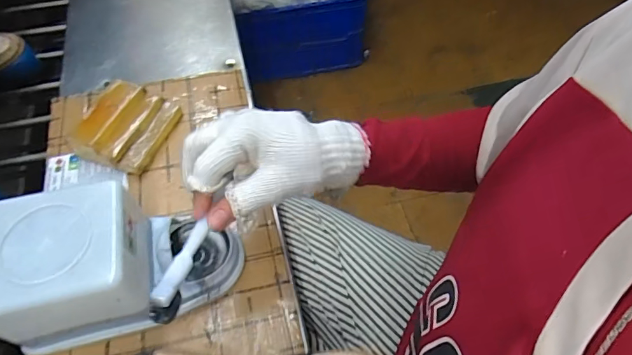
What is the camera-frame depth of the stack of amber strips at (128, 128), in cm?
49.8
